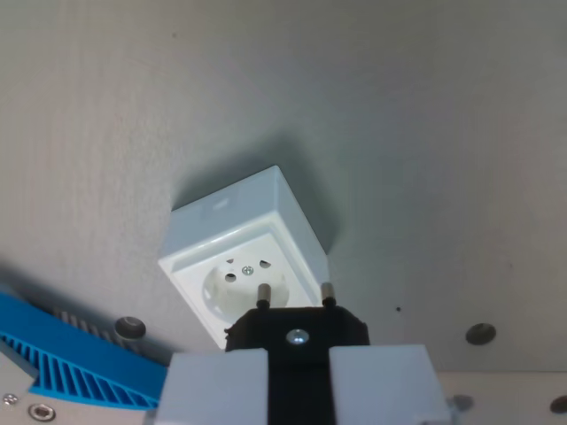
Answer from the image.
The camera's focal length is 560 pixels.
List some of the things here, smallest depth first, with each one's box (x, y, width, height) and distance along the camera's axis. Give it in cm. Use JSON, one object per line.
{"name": "white power socket", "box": [159, 166, 171, 182], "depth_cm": 24.8}
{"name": "blue plastic part", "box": [0, 293, 167, 117], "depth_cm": 30.3}

